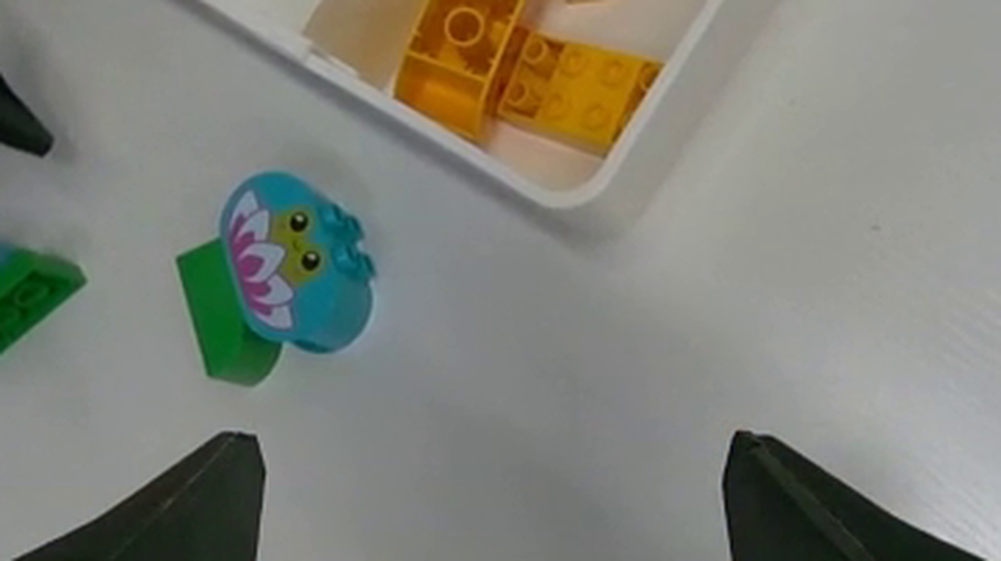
- The cyan-blue lego near (x=300, y=261) wider than 1.2 inches? Answer in JSON.
- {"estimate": true}
- To get to the green lego near (x=29, y=286), must the cyan-blue lego near (x=300, y=261) move right or left in the picture? Answer in JSON.
- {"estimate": "left"}
